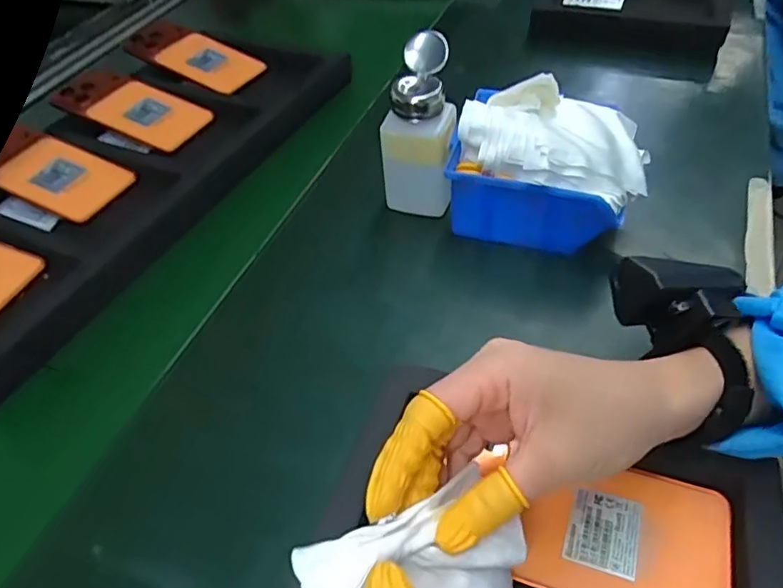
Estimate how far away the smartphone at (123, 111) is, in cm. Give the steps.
Edge pixels: (69, 84), (195, 135)
Physical size parallel to the image plane ≈ 14.0 cm
Size in pixels = √((195 − 69)² + (135 − 84)²) = 136 px
Focal length ≈ 570 px
Distance = focal length × physical size / size in pixels = 570 × 14.0 / 136 = 58.7 cm
